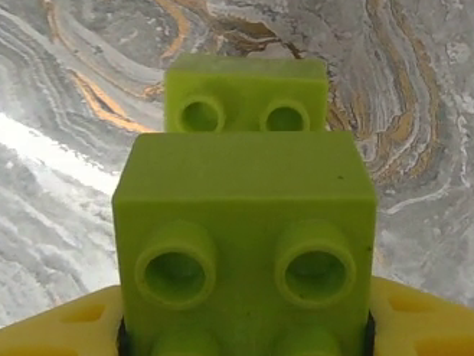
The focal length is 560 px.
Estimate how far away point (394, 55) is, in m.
0.161
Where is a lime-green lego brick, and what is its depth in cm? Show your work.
Pixel: (215, 92)
Edges: (166, 93), (327, 93)
Size in pixels = 327 - 166 = 161 px
True size ≈ 3.1 cm
Distance from the camera = focal length · true size / size in pixels = 560 · 3.1 / 161 = 10.8 cm
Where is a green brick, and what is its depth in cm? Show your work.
Pixel: (244, 229)
Edges: (121, 286), (368, 286)
Size in pixels = 368 - 121 = 247 px
True size ≈ 3.2 cm
Distance from the camera = focal length · true size / size in pixels = 560 · 3.2 / 247 = 7.3 cm
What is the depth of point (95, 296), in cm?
8.4
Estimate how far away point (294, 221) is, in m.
0.069
